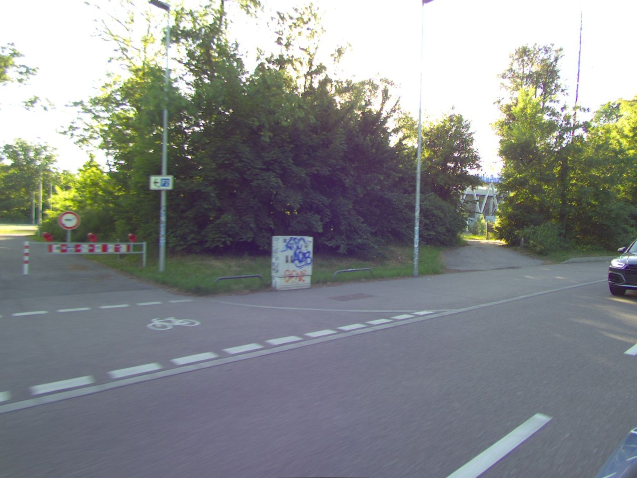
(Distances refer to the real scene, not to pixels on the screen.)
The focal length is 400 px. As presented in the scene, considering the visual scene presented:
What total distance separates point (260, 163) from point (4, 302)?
8.86 m

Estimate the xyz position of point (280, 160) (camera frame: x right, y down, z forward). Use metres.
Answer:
(-1.49, -2.98, 15.59)

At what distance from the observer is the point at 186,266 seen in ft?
44.6

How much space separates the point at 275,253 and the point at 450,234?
21.9 m

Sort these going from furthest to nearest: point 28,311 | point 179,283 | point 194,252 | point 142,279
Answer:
point 194,252 > point 142,279 > point 179,283 > point 28,311

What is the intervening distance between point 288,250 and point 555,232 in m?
23.2

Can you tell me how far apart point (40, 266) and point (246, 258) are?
23.7 feet

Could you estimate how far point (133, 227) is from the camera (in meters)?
20.3

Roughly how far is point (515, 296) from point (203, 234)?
1118cm

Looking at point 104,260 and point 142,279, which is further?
point 104,260

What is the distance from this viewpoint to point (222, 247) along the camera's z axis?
16420 mm

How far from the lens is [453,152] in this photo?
1242 inches

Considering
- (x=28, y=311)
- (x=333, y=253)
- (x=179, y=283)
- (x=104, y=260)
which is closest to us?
(x=28, y=311)

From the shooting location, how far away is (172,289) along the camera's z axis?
413 inches

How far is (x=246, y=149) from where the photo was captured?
1483cm

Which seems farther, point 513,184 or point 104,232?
point 513,184

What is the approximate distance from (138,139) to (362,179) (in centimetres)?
981

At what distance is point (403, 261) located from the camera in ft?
64.0

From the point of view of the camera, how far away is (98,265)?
595 inches

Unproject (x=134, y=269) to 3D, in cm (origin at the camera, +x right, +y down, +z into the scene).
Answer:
(-627, 99, 1360)

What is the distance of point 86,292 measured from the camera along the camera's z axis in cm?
966

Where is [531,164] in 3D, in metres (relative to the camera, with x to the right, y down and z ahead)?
(15.63, -5.26, 28.66)

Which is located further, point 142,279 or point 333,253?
point 333,253
